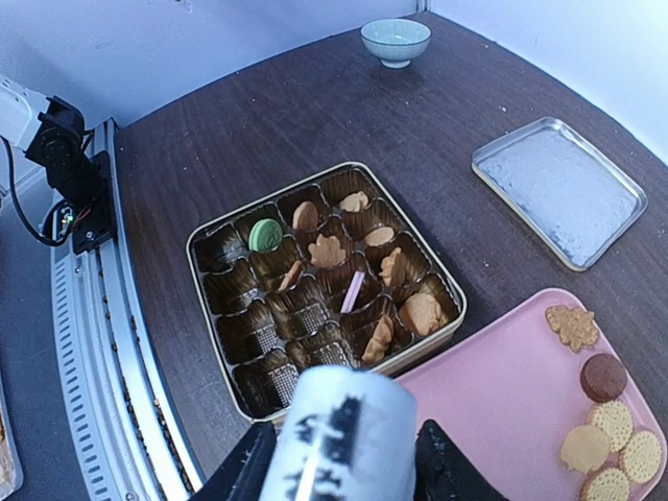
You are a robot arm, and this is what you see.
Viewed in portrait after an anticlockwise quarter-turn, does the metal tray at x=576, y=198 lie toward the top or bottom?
top
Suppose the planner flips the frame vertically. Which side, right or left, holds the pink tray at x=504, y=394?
right
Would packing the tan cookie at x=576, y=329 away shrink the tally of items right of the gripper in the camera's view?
yes
